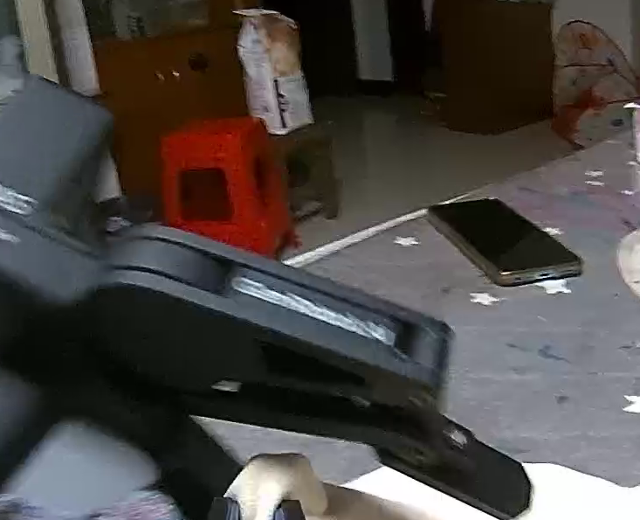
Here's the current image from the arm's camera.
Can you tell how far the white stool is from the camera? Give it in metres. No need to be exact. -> Not in view.
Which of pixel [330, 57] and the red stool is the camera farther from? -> Pixel [330, 57].
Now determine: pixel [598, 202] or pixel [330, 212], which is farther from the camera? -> Pixel [330, 212].
